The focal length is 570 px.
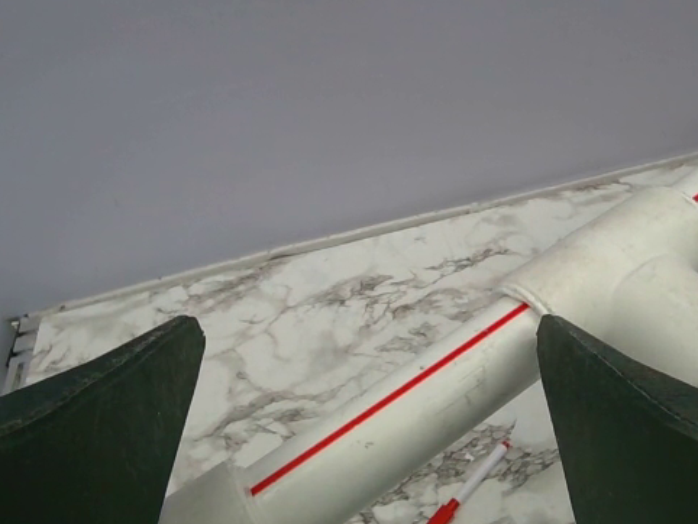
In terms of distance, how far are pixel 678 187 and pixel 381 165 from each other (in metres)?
0.505

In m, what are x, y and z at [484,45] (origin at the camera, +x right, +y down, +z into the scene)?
(0.138, -0.221, 0.566)

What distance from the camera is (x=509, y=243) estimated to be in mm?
671

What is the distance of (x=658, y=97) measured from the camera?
2.112 ft

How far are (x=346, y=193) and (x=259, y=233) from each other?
12.1 centimetres

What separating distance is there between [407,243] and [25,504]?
2.071 feet

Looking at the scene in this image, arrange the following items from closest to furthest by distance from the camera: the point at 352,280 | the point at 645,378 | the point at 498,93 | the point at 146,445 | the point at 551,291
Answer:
the point at 645,378, the point at 146,445, the point at 551,291, the point at 498,93, the point at 352,280

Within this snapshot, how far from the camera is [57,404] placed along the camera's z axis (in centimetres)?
9.3

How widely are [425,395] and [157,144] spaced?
0.532m

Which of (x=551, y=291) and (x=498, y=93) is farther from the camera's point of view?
(x=498, y=93)

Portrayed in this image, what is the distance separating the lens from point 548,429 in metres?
0.518

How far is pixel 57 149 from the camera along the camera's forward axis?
58.9 centimetres

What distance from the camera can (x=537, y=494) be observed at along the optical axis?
0.484 m

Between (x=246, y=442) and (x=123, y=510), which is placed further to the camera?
(x=246, y=442)

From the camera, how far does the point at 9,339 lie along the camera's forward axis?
2.469ft

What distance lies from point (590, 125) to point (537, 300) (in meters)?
0.593

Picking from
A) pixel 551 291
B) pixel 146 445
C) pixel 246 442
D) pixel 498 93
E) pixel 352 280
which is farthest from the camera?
pixel 352 280

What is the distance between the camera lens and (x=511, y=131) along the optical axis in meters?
0.652

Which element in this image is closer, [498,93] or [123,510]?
[123,510]

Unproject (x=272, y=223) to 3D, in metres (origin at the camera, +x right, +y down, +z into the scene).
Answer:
(-0.092, -0.047, 0.707)

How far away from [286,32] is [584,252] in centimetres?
44.7

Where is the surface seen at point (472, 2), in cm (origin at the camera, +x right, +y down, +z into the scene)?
(11.8, -24.9, 53.0)

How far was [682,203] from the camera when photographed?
16.2cm
